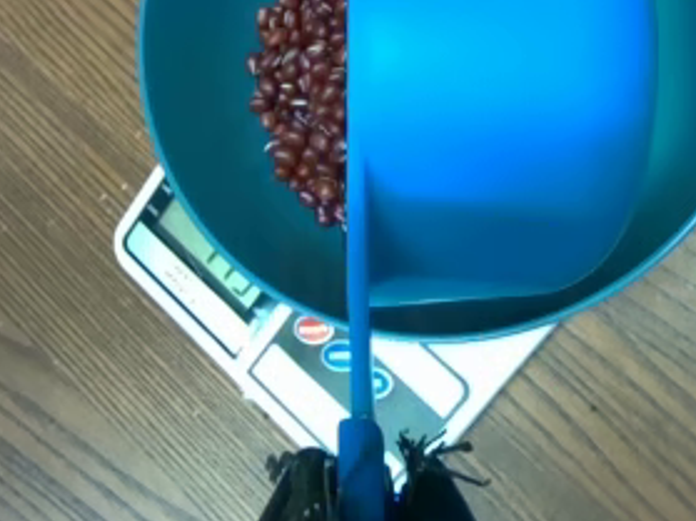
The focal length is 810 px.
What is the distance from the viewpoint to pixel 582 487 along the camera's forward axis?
11.30 inches

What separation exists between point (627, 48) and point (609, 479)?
0.664 ft

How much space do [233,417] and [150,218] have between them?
0.280 ft

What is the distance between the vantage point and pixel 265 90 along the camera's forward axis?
0.861 ft

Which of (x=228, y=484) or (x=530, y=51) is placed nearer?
(x=530, y=51)

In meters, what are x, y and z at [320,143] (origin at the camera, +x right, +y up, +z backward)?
(-0.008, 0.037, -0.255)

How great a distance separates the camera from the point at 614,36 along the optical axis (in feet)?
0.392

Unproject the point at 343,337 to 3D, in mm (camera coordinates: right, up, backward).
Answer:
(-1, -27, -294)

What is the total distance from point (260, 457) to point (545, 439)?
0.111m

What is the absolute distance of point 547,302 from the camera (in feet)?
0.669

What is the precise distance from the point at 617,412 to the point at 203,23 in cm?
19.1

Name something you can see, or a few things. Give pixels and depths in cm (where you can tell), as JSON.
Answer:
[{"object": "beans", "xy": [308, 68], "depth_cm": 25.7}, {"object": "small blue scoop", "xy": [502, 78]}]

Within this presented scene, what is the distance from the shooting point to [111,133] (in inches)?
13.73

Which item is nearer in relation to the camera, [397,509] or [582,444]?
[397,509]

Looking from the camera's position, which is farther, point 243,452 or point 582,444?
point 243,452

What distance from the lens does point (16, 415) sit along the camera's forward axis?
1.186 feet

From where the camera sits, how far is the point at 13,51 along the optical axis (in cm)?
36.5

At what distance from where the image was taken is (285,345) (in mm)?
304
